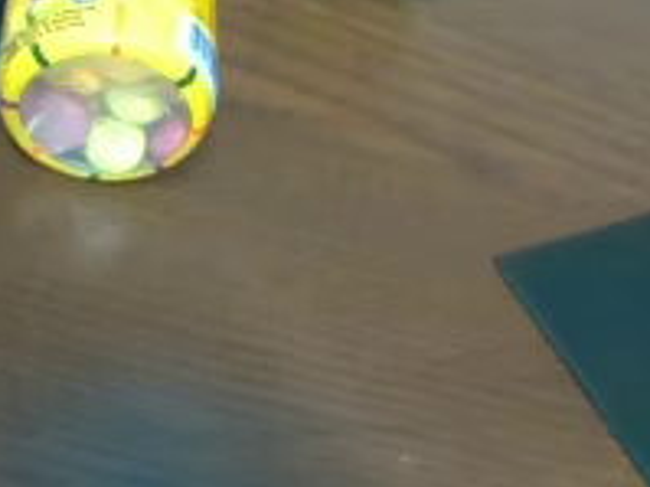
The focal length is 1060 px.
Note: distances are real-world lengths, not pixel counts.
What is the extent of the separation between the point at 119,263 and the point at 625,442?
0.145 metres

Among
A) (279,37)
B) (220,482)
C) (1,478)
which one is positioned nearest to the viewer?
(1,478)

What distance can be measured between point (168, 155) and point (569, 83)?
18.0cm

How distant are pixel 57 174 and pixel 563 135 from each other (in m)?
0.182

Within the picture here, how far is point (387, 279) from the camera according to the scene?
306 mm

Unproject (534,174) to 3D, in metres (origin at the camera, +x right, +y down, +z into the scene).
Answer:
(0.067, -0.023, 0.357)

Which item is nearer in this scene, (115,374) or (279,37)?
(115,374)

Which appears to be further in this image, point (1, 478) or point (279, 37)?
point (279, 37)

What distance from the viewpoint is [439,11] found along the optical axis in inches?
15.48

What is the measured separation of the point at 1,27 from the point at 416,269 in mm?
135

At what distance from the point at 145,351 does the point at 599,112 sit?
0.207 m

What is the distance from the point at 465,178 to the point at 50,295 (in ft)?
0.474

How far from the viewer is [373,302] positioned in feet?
0.981

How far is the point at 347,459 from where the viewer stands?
26.7 centimetres

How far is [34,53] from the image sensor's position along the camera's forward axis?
0.247 m

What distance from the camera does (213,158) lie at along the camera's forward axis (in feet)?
1.009

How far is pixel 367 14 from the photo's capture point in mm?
377

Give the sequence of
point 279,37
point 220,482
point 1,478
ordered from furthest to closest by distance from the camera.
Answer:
point 279,37 → point 220,482 → point 1,478

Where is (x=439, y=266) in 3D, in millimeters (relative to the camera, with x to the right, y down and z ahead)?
(32, 6, 317)

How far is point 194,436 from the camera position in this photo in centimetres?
25.3

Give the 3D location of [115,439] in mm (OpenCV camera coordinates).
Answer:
(-49, 45, 245)

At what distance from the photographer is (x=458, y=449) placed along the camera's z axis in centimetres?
28.2
